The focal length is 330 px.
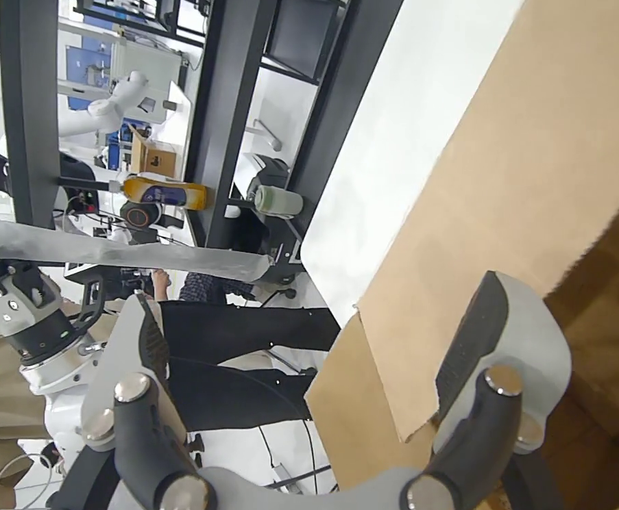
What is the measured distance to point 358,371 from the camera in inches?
10.52

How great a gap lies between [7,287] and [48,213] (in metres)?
0.507

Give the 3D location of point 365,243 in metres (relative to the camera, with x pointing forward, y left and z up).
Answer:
(0.521, -0.085, 0.011)

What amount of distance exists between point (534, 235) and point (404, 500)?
122 mm

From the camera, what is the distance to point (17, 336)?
0.330 metres

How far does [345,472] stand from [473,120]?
0.269m

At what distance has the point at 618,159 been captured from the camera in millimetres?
113

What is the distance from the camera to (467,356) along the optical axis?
8.4 centimetres

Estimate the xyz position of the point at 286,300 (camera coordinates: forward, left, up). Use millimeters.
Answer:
(1743, 133, -263)

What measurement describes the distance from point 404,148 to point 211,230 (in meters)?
0.447

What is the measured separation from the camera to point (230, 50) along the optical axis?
0.674 m

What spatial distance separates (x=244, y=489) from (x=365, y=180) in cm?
50.2

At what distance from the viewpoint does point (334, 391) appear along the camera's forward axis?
0.289 metres

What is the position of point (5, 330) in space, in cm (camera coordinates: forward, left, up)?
(32.6, 30.2, -7.6)

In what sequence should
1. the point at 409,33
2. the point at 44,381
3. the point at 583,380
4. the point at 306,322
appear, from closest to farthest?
the point at 583,380 → the point at 44,381 → the point at 409,33 → the point at 306,322

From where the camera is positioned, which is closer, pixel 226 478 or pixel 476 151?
pixel 226 478

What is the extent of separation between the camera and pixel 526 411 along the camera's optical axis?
7.4 centimetres

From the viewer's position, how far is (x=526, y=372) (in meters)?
0.075

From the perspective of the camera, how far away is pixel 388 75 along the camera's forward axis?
48.4 cm

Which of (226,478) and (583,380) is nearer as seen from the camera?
(226,478)

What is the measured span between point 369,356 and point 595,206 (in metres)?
0.184

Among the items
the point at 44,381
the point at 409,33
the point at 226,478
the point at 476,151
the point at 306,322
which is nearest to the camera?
the point at 226,478

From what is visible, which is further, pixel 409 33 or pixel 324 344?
pixel 324 344
